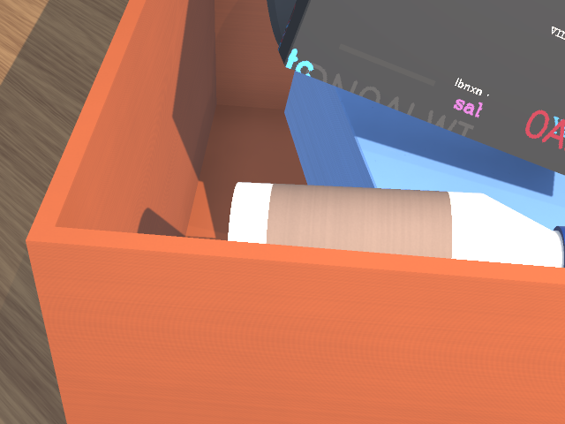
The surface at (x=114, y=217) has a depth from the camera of 39.1 cm.
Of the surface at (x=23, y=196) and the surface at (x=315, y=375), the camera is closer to the surface at (x=315, y=375).
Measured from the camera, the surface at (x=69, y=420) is 36.7 cm away.
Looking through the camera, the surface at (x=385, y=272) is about 29.3 cm away.
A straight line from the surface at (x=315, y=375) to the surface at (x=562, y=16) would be 19.7 cm long.
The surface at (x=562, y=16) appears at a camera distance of 39.2 cm.
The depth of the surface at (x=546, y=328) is 30.5 cm.
